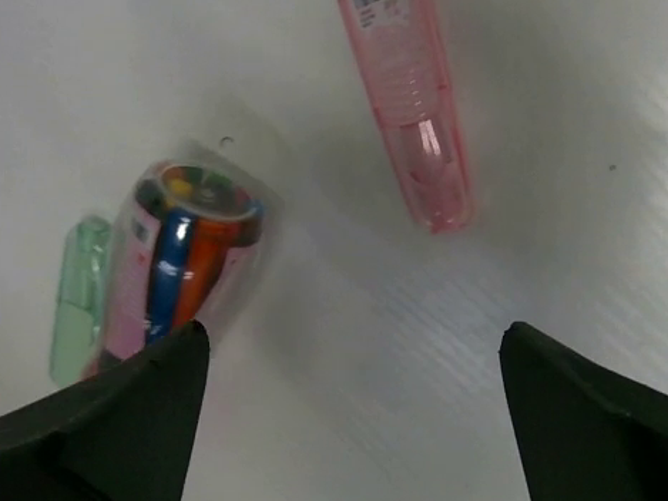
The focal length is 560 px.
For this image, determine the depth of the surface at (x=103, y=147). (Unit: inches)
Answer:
approx. 9.0 in
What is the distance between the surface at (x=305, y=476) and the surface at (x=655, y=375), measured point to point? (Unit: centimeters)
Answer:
approx. 14.2 cm
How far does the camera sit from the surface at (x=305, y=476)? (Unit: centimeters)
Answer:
approx. 23.5 cm
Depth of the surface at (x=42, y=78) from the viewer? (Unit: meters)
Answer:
approx. 0.232 m
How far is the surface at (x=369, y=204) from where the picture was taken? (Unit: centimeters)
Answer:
approx. 19.2 cm
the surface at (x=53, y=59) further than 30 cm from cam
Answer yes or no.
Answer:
no
